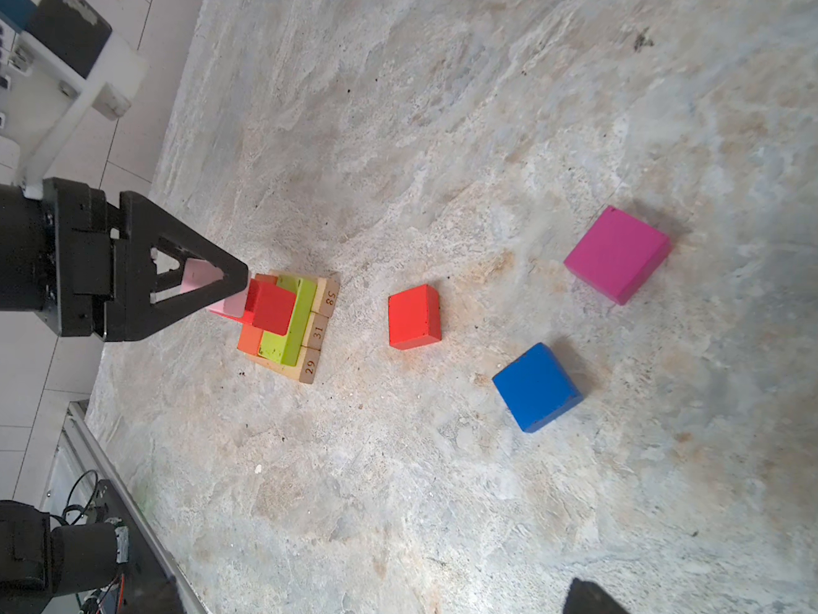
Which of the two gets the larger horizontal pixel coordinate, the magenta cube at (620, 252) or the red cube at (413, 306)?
the magenta cube
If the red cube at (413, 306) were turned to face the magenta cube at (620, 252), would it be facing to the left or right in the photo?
right
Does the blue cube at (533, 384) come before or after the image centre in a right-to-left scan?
before
